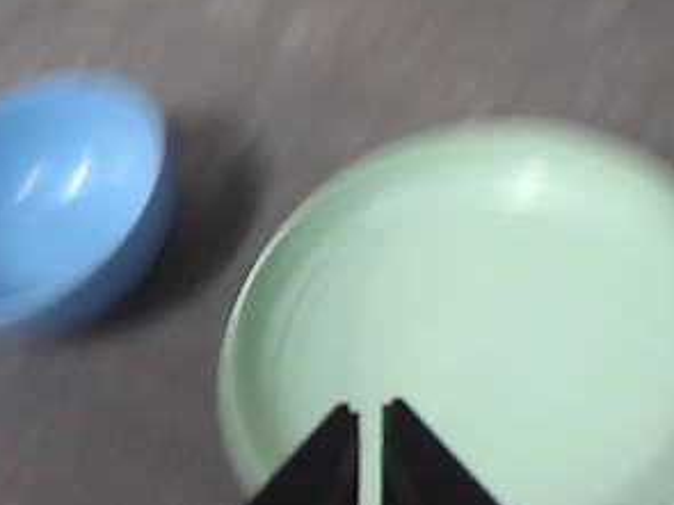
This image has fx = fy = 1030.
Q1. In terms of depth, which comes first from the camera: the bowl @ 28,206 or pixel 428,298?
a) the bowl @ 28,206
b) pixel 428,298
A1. b)

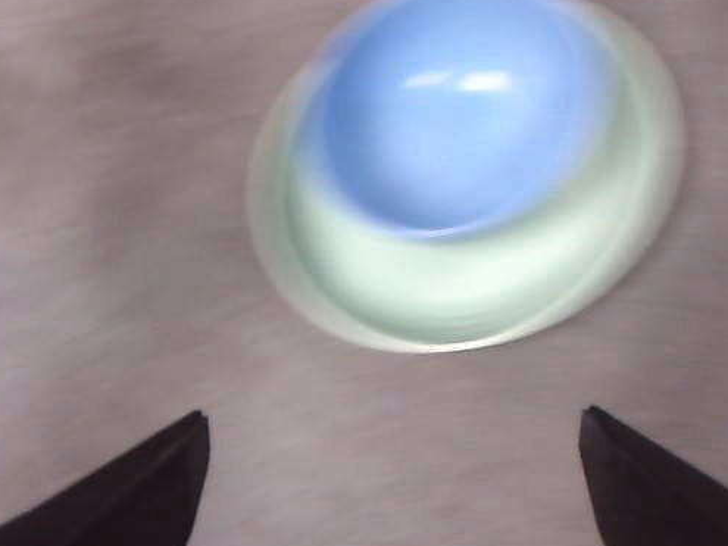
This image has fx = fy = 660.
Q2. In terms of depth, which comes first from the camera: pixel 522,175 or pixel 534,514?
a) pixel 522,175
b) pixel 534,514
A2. b)

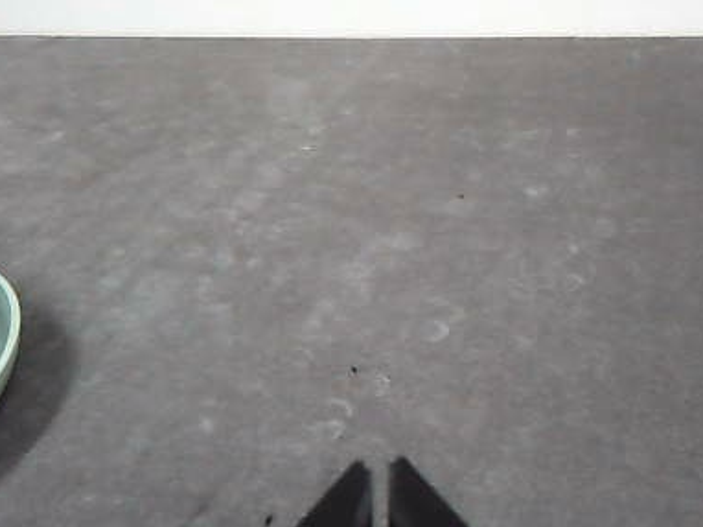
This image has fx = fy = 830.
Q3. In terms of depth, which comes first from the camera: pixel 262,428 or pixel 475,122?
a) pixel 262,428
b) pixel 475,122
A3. a)

